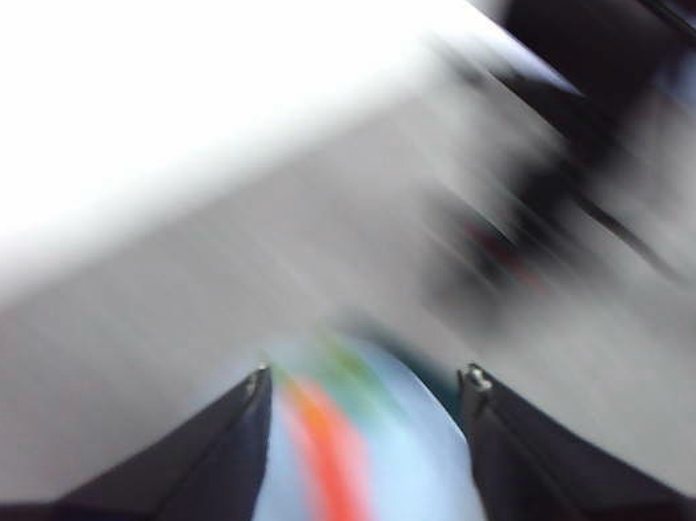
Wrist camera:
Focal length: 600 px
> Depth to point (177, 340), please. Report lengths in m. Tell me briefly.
Point (177, 340) has a depth from the camera of 0.548 metres.
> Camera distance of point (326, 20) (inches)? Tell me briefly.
In this image, the depth of point (326, 20) is roughly 33.5 inches.
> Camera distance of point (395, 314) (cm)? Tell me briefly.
Point (395, 314) has a depth from the camera of 55.6 centimetres.
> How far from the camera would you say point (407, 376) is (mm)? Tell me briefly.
From where the picture was taken, point (407, 376) is about 497 millimetres away.
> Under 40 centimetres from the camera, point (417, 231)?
No
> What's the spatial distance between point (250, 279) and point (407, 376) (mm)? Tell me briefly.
Measured in 3D, the distance from point (250, 279) to point (407, 376) is 196 millimetres.
